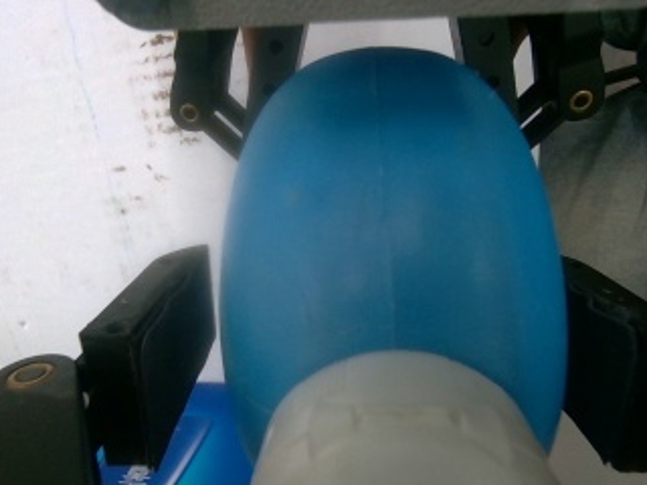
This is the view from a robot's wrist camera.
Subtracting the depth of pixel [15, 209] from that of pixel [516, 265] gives -27.3 centimetres.
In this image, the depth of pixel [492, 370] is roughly 6.2 centimetres.
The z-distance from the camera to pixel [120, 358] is 6.8 centimetres.
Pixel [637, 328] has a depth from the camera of 6.6 centimetres.
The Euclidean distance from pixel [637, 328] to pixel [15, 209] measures 39.6 centimetres.
